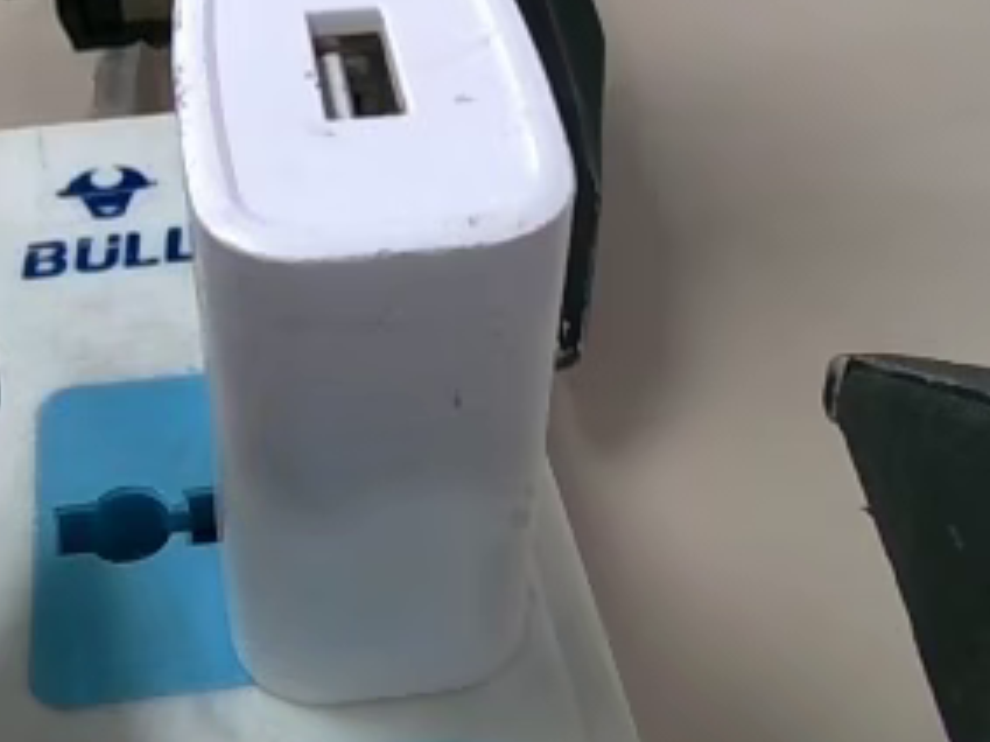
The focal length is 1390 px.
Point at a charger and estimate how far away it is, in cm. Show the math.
Position in the image: (365, 327)
Edges: (201, 321), (560, 292)
Span in pixels = √((560 - 201)² + (321 - 292)²) = 360 px
Actual span ≈ 2.3 cm
Distance = focal length × actual span / span in pixels = 1390 × 2.3 / 360 = 8.9 cm
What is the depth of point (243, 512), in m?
0.091
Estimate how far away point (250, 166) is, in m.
0.092
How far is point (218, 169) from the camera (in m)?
0.091
